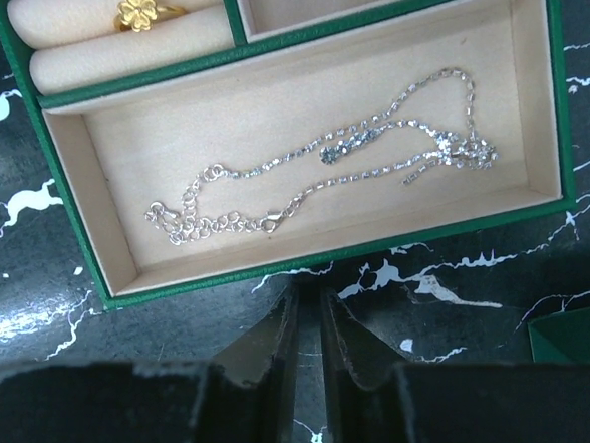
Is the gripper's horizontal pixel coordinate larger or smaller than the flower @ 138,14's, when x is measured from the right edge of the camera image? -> smaller
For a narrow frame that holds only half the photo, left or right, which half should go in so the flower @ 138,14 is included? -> left
